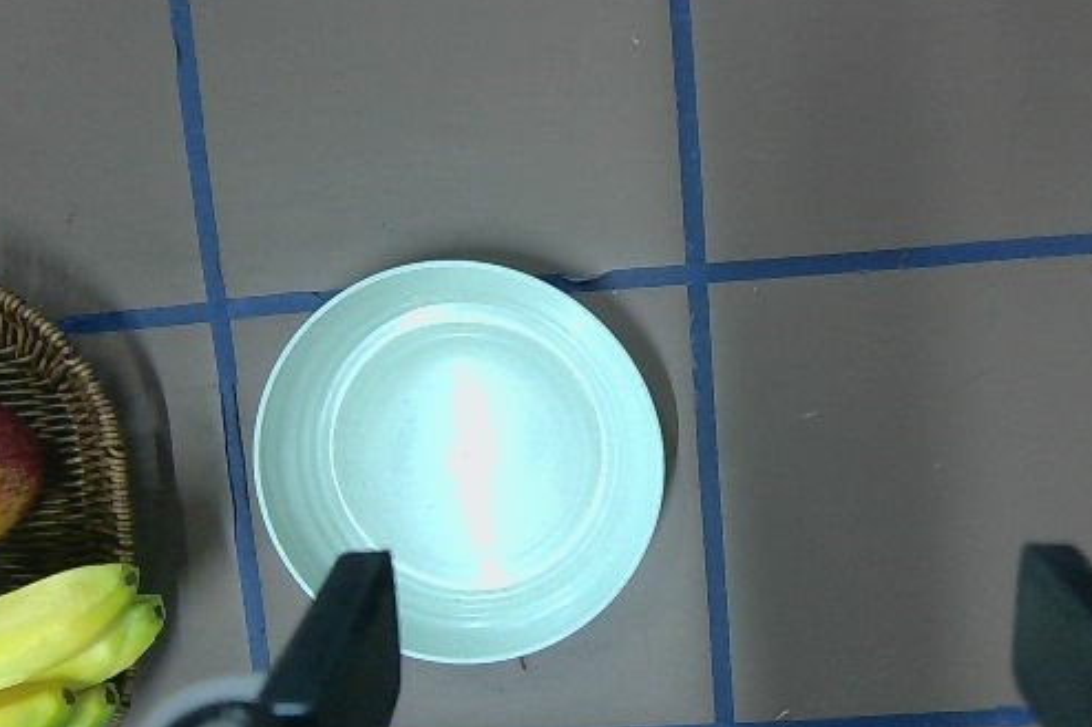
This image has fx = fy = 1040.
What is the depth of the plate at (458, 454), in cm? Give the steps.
Real size ≈ 20.0 cm
Edge pixels: (284, 347), (635, 569)
Size in the image = √((635 − 284)² + (569 − 347)²) = 415 px
Depth = focal length × real size ÷ size in the image = 1040 × 20.0 ÷ 415 = 50.1 cm
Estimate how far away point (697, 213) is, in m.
0.497
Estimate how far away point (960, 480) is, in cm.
50.8
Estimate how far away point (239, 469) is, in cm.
52.4
